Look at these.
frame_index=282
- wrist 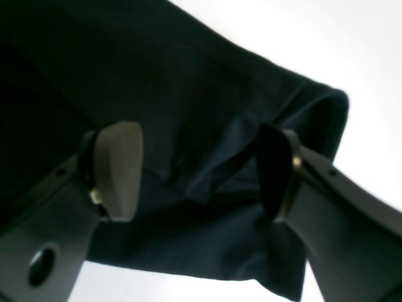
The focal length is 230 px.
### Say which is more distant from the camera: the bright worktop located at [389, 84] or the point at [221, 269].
the bright worktop located at [389, 84]

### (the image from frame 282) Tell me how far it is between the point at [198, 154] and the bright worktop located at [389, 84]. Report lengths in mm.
224 mm

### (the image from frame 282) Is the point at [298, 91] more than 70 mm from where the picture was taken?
yes

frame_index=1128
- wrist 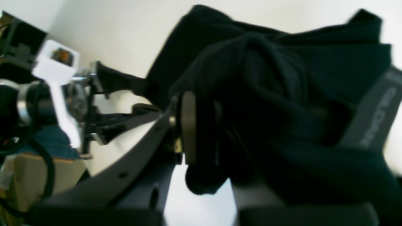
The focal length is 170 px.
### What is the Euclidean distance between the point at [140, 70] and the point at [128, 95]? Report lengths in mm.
51 mm

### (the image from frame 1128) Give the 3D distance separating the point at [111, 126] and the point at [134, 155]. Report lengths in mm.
201 mm

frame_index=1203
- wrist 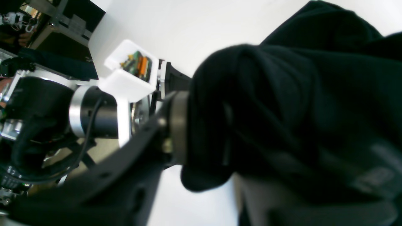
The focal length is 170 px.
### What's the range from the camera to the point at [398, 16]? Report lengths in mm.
138 mm

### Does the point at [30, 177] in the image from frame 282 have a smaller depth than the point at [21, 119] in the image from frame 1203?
yes

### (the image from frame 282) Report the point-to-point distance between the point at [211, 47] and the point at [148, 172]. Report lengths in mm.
91 mm

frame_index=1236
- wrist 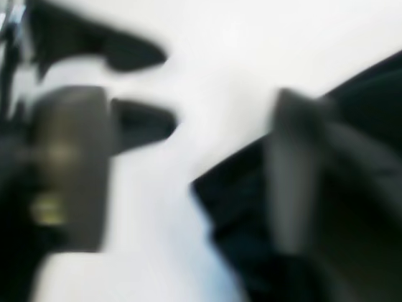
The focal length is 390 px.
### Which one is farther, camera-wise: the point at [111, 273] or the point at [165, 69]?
the point at [165, 69]

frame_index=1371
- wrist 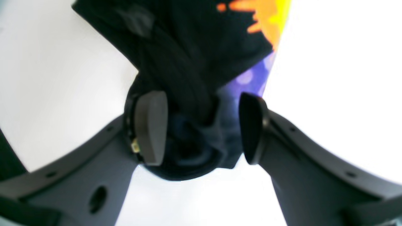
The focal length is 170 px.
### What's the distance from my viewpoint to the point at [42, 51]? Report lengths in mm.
199 mm

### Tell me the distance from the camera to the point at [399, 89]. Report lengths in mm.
136 mm

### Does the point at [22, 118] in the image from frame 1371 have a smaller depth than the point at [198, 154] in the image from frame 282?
no

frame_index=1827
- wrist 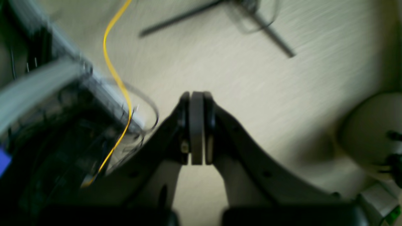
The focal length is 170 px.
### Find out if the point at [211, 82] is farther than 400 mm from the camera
no

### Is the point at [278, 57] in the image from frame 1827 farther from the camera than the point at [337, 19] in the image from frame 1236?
yes

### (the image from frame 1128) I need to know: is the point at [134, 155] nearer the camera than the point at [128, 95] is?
yes

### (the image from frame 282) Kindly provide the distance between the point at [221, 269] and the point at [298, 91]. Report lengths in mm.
125 mm

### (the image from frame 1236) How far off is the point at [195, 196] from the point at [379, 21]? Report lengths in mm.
153 mm

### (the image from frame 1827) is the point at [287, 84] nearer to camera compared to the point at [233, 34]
no

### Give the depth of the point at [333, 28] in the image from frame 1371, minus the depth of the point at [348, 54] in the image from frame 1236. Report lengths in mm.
-91 mm

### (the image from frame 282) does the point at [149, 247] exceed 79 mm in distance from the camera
yes

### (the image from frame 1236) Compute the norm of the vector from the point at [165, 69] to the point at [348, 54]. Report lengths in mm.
132 mm

